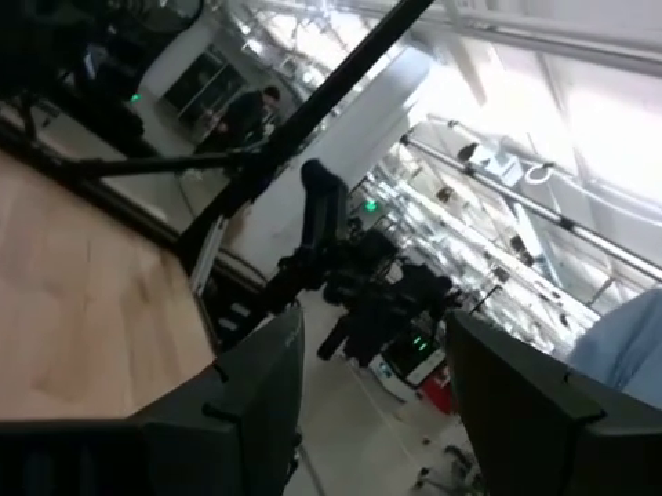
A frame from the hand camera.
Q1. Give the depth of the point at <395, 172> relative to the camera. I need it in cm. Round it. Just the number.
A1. 424

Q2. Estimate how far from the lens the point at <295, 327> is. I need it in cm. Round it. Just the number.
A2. 9

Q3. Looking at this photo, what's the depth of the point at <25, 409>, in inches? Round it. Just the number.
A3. 12

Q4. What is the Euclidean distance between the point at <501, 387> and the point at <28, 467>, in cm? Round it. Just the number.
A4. 7

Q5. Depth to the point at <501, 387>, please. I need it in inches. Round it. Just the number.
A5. 3

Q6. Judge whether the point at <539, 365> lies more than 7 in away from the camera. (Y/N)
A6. N

